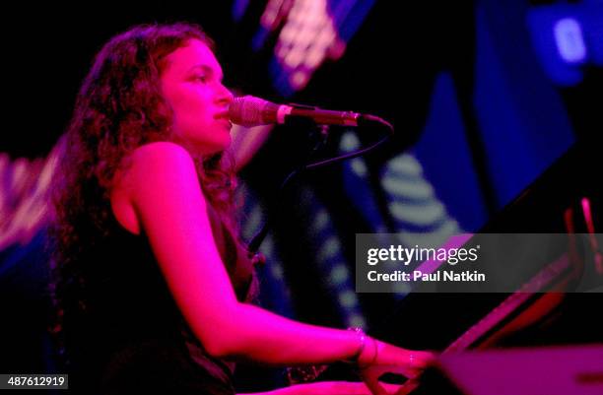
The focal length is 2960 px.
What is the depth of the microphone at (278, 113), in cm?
399.1
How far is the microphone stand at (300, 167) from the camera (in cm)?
405.0
